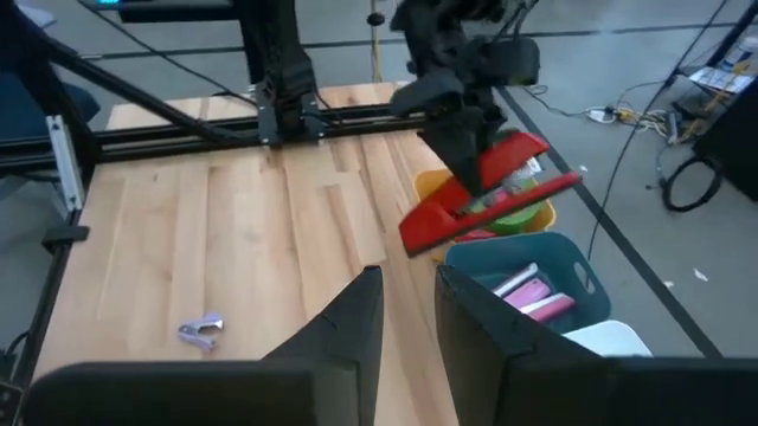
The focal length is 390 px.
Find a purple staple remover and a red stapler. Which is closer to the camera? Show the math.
Purple staple remover: at (211, 321), depth ≈ 51.0 cm
Red stapler: at (435, 223), depth ≈ 39.8 cm
Comparison: 39.8 < 51.0
Closer to the camera: red stapler
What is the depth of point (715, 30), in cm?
323.5
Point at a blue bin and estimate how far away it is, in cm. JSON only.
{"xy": [488, 259], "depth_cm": 56.9}
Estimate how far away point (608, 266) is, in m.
1.66
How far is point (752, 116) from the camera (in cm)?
188.7
